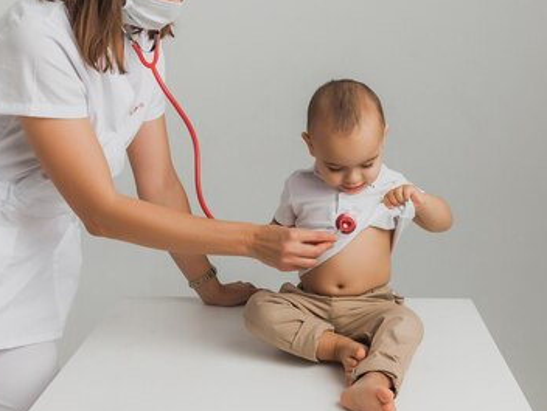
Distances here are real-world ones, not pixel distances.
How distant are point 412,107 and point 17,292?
1.73 m

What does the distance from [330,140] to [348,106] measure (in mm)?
60

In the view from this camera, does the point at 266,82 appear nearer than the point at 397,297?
No

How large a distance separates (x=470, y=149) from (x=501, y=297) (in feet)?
1.30

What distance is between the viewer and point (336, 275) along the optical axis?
83.4 inches

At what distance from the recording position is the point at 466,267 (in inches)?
143

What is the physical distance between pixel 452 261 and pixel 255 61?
2.46 feet

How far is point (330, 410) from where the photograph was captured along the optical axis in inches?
71.8

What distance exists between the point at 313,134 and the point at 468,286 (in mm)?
1661

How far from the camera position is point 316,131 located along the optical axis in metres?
2.03

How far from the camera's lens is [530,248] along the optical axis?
3645mm

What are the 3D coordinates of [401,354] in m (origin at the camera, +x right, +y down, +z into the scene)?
(0.18, 0.21, 1.92)

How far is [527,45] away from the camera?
355 centimetres

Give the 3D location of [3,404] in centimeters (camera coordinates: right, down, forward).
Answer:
(-41, 30, 206)

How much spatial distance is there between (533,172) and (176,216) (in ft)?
6.35

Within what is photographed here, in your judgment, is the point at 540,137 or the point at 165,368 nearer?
the point at 165,368

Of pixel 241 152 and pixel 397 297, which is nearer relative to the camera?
pixel 397 297

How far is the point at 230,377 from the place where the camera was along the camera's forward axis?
1959 mm

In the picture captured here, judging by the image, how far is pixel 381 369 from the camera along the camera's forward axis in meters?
1.86

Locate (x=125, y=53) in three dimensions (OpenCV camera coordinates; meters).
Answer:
(-0.22, -0.23, 2.00)

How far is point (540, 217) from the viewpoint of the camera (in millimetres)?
3638
